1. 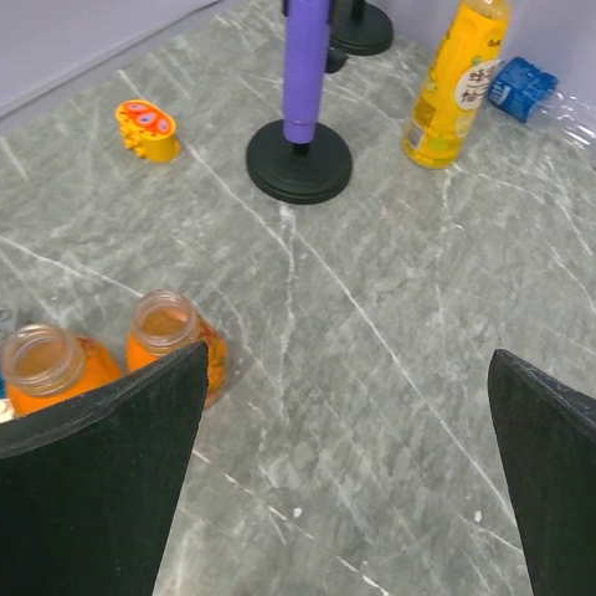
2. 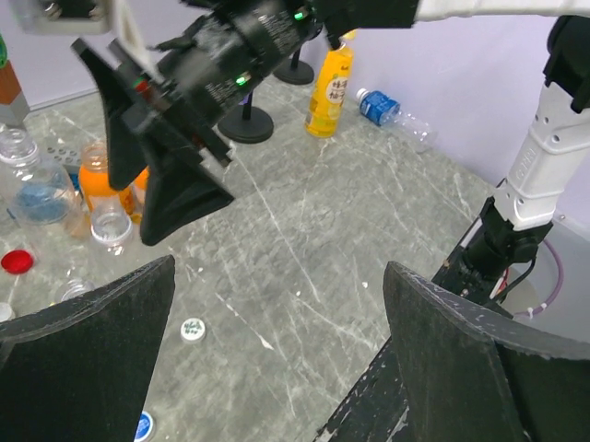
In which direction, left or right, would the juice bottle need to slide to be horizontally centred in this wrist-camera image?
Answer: right
